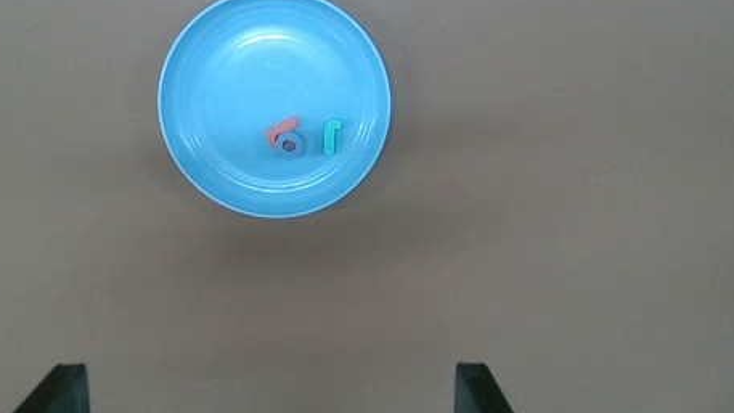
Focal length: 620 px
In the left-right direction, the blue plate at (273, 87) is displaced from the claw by 25 millimetres to the left.
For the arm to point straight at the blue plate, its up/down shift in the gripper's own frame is 76 millimetres up.
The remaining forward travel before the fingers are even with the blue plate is 385 millimetres.
